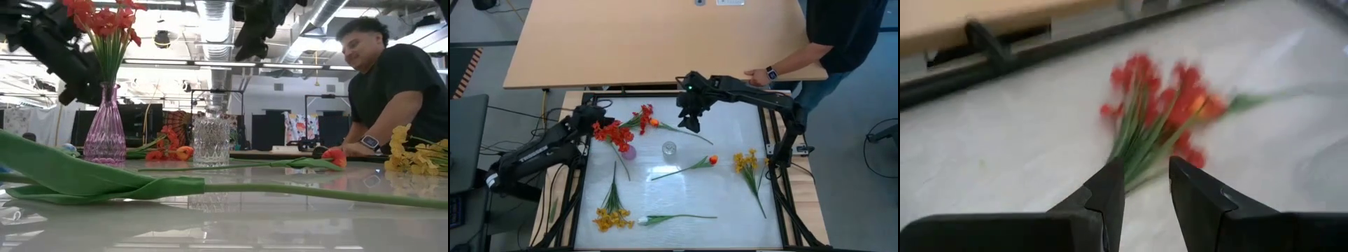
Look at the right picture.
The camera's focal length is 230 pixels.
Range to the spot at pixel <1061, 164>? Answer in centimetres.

Roughly 24 centimetres.

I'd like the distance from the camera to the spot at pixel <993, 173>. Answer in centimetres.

Roughly 22 centimetres.

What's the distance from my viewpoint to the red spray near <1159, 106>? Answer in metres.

Roughly 0.28 metres.

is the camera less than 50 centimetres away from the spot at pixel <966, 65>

Yes.

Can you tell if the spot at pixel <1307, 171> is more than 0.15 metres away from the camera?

Yes.

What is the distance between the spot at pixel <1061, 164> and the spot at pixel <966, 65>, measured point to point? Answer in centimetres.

Roughly 17 centimetres.

